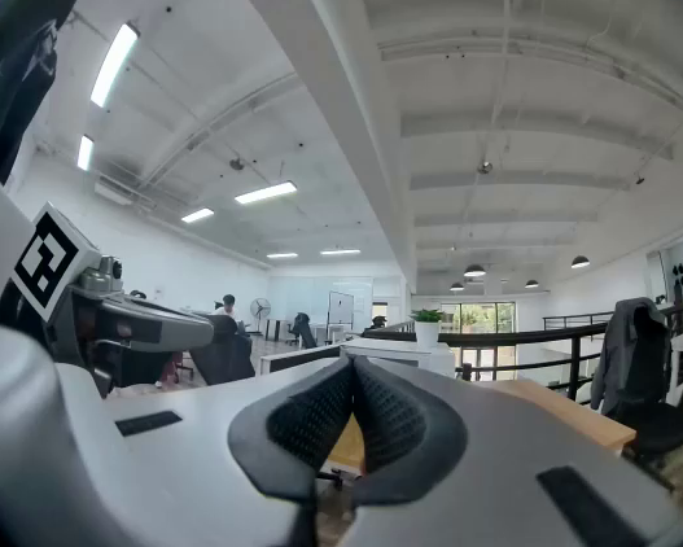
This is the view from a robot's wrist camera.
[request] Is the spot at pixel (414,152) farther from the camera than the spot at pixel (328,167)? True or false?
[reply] False
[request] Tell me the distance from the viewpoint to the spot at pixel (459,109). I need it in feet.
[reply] Approximately 6.2 feet
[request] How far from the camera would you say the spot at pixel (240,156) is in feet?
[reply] Approximately 10.5 feet
